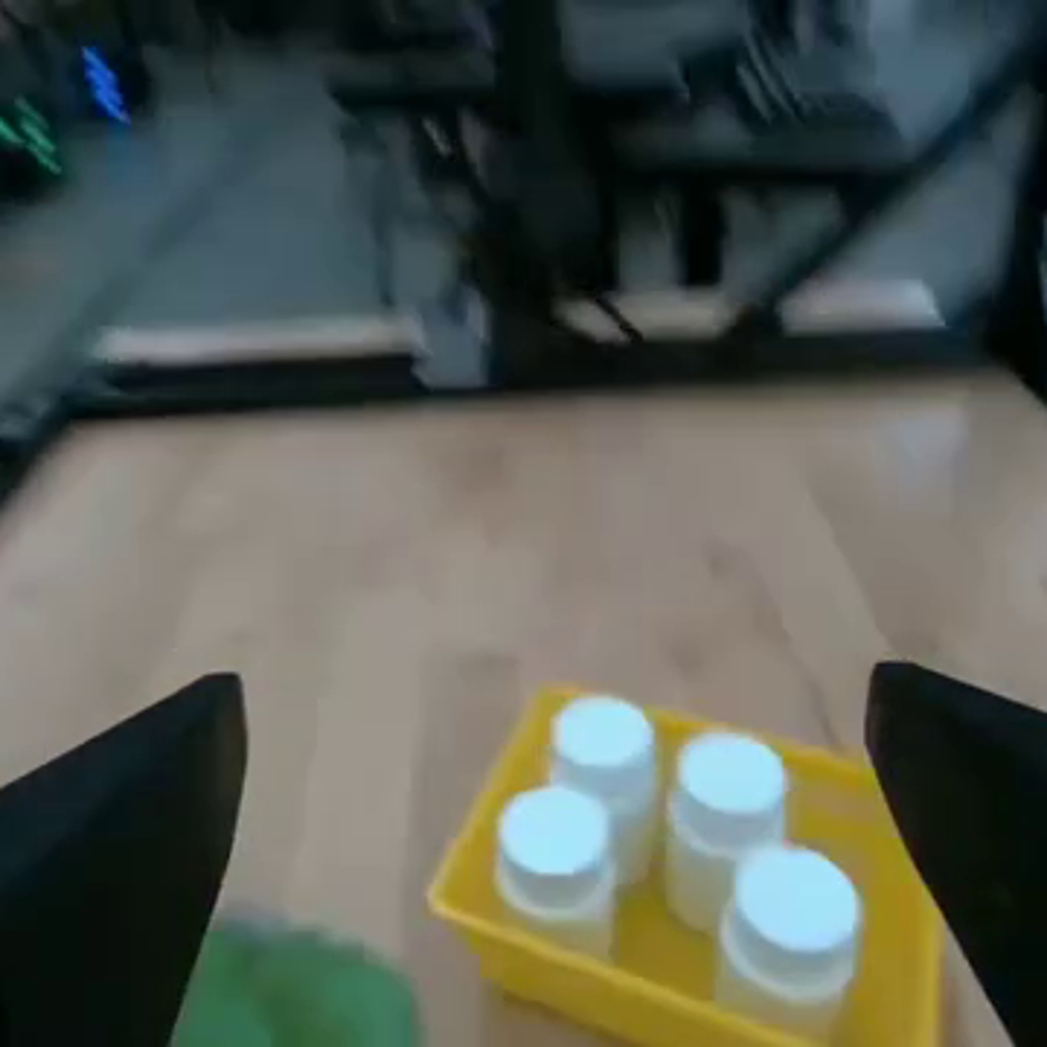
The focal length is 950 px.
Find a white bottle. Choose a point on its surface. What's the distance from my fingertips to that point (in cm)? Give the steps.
Where the fingertips would meet: at (550, 699), depth ~ 11.0 cm
White bottle: at (725, 815), depth ~ 31.6 cm
Forward = object depth - fingertip depth = 31.6 - 11.0 = 20.6 cm
Right of the fingertips ~ 7.8 cm
Down from the fingertips ~ 7.6 cm
Straight-line distance = sqrt(forward**2 + right**2 + down**2) = sqrt(20.6**2 + 7.8**2 + 7.6**2) = 23.3 cm
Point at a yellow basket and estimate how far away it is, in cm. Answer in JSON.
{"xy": [635, 999], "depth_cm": 28.8}
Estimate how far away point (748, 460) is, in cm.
67.0
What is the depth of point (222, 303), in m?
3.108
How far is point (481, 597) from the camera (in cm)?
55.9
